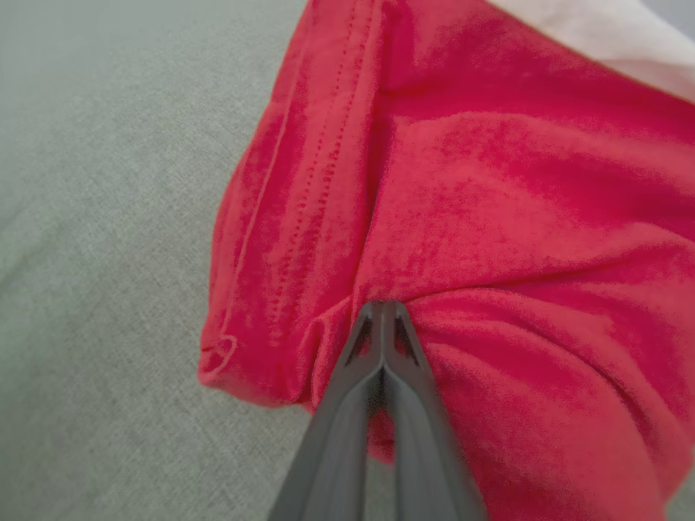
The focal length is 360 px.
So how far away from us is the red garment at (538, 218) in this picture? Somewhere near 10.7 cm.
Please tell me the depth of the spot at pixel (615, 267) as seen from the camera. 9.9 cm.
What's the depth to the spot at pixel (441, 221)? The camera is 11.3 cm from the spot at pixel (441, 221).
